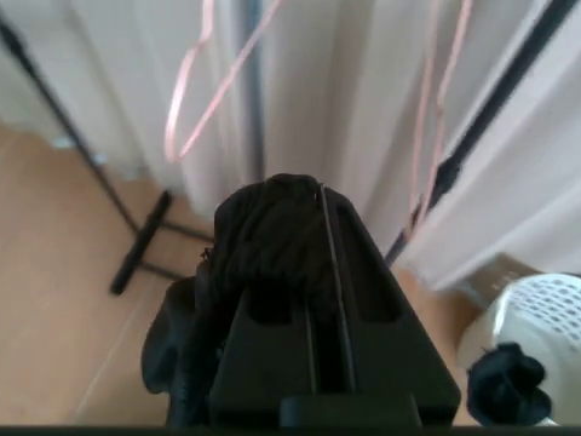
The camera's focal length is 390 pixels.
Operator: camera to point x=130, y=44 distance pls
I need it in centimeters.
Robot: 79.3
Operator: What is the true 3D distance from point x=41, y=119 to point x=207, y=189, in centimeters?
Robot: 65.4
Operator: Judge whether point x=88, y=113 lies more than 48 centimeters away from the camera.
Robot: Yes.
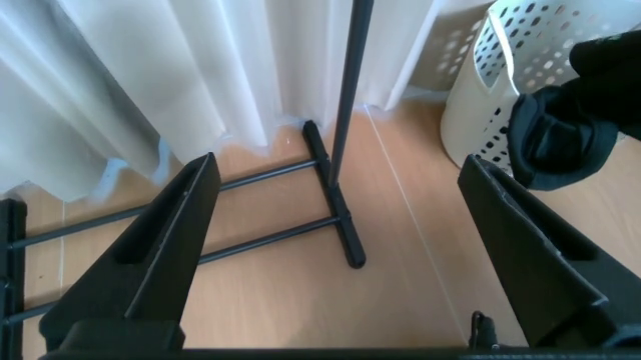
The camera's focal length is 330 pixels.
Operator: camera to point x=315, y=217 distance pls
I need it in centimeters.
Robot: 79.6
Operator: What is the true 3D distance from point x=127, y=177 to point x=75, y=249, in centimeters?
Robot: 19.9
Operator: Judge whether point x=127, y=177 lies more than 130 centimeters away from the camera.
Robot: No.
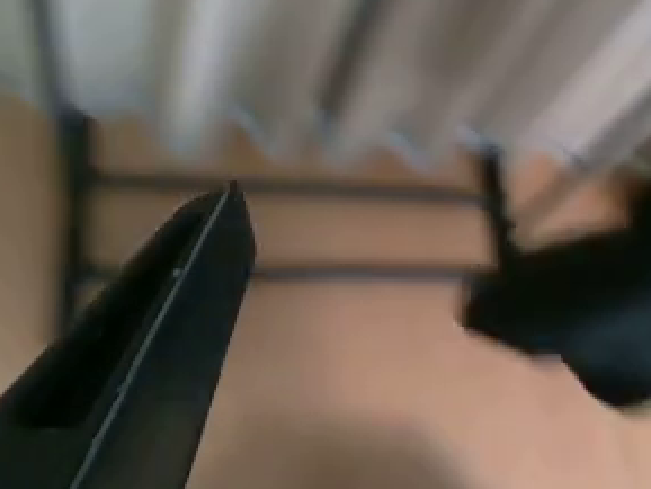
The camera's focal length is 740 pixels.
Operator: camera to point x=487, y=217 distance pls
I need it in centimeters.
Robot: 139.9
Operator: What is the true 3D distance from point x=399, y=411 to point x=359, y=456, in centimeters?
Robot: 9.8
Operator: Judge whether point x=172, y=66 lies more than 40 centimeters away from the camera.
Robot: Yes.
